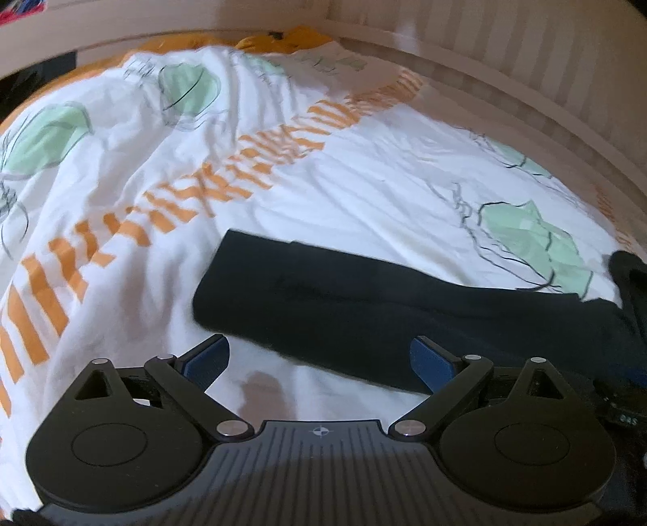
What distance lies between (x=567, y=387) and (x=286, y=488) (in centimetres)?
8.4

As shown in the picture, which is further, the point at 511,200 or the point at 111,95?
the point at 511,200

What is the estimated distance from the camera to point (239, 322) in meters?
0.19

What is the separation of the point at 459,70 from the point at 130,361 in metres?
1.25

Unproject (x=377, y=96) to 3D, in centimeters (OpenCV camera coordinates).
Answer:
(15.4, -47.2, 71.2)

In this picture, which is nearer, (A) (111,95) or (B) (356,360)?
(B) (356,360)

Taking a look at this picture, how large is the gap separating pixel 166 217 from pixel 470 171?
1.686ft

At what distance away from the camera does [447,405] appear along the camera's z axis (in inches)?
2.66

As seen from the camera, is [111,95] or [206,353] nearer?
[206,353]

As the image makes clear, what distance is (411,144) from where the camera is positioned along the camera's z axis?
507 mm

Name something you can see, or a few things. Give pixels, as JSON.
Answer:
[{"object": "hoodie", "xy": [364, 300]}]

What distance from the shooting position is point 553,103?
0.74 m

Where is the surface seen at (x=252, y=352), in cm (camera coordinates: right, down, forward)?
(-4.2, 5.1, 17.8)

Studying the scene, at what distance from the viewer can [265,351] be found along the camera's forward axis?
0.18m

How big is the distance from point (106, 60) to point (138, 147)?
0.34 metres

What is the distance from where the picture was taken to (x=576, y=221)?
481mm

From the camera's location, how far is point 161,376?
0.256 feet

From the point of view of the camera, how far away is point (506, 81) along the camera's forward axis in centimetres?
80.2
